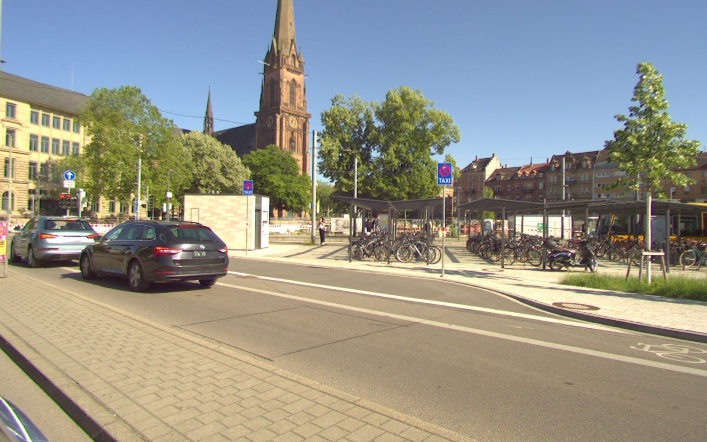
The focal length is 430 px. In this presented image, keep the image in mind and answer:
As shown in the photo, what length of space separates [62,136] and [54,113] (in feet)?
12.0

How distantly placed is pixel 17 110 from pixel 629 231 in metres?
81.1

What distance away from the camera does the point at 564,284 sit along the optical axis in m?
12.0

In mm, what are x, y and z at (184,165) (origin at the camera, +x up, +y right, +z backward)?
(8419, -26162, -67210)

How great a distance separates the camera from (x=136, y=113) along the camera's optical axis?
6277cm

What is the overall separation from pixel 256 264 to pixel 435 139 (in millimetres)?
46328

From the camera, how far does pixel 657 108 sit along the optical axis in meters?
10.9

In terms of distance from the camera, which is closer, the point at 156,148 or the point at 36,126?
the point at 156,148

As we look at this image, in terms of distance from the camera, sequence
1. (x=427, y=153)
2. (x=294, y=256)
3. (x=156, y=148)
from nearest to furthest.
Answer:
1. (x=294, y=256)
2. (x=427, y=153)
3. (x=156, y=148)

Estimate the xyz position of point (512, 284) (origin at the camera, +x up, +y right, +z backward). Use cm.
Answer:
(-163, 422, -1143)

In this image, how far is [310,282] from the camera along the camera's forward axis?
11.5 meters

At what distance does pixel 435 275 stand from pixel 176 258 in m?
7.30

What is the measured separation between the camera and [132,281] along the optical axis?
29.8 feet

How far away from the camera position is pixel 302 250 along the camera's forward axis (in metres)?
24.0

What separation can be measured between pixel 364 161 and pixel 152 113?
106 feet

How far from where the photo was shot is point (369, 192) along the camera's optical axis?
2525 inches

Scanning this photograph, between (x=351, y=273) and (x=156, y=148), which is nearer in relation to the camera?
(x=351, y=273)

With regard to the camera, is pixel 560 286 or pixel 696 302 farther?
pixel 560 286

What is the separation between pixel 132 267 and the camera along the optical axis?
902 centimetres

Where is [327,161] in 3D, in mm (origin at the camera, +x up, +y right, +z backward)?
(8314, -3777, -61272)

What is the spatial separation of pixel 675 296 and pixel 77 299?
12.2m

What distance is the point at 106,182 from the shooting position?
195 ft

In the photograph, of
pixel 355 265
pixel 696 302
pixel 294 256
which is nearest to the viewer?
pixel 696 302
